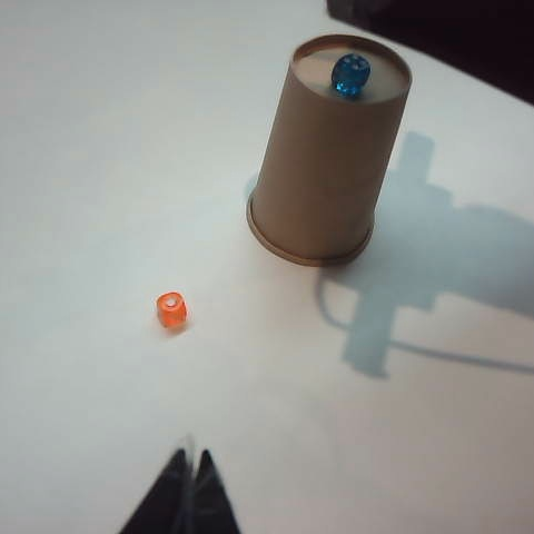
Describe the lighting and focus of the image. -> The light is soft and uneven with visible shadows, and the image is slightly blurry.
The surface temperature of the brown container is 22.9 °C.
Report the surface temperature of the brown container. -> The surface temperature of the brown container is 22.9 °C.
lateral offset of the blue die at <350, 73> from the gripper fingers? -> 0.053m to the right.
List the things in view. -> Upside-down cup, two dice, gripper tips
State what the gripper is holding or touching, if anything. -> The gripper does not appear to be holding or touching anything.
